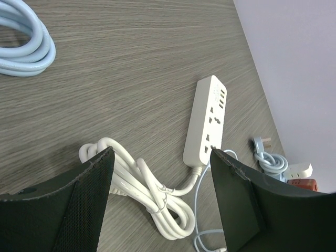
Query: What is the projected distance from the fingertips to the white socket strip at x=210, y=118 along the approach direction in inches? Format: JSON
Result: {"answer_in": 5.3}
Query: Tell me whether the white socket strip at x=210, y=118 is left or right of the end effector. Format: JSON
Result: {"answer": "right"}
